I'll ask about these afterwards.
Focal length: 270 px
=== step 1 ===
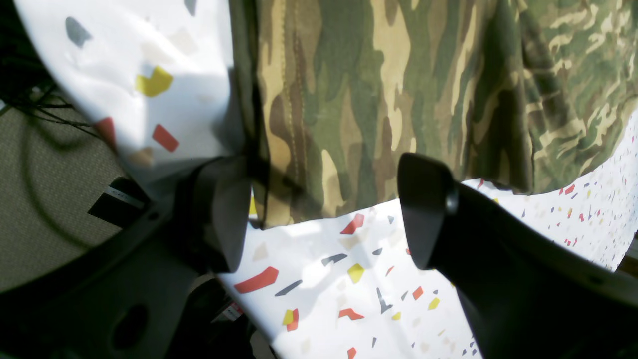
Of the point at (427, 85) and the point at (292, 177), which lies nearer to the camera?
the point at (292, 177)

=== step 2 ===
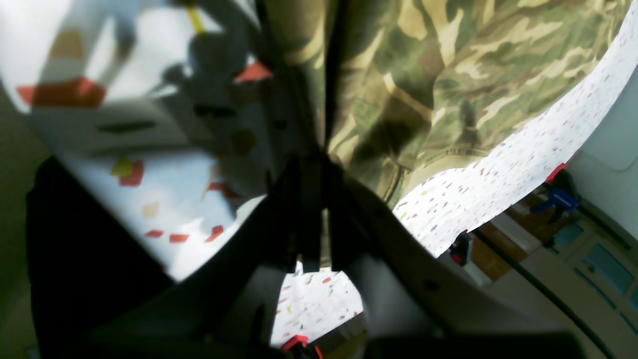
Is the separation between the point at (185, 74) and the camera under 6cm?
no

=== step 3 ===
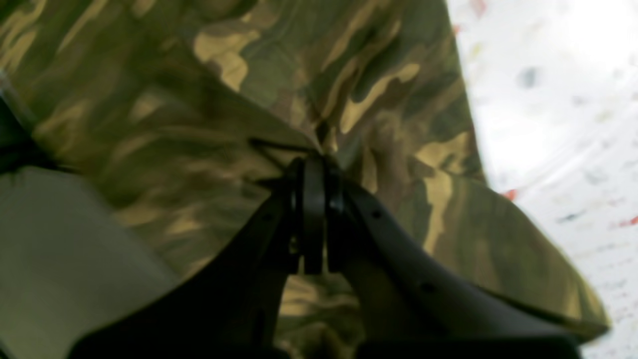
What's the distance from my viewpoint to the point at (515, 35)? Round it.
18cm

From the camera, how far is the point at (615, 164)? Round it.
20cm

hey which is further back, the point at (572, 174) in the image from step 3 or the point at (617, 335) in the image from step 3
the point at (617, 335) in the image from step 3

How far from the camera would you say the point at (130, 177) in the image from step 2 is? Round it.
11cm

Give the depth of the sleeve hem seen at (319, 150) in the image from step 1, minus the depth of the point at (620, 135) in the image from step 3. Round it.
-6cm

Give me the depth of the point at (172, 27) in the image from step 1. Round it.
10cm

